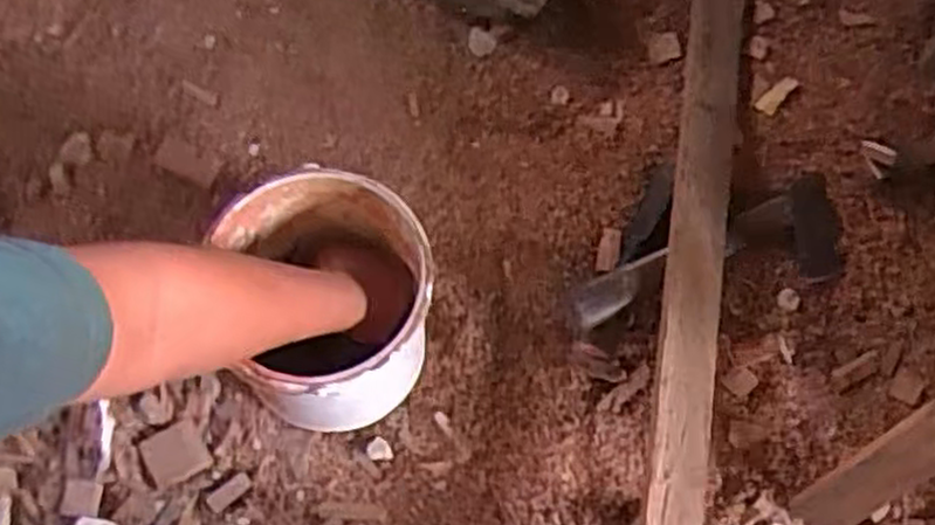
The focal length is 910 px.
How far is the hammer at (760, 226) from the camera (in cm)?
90.1
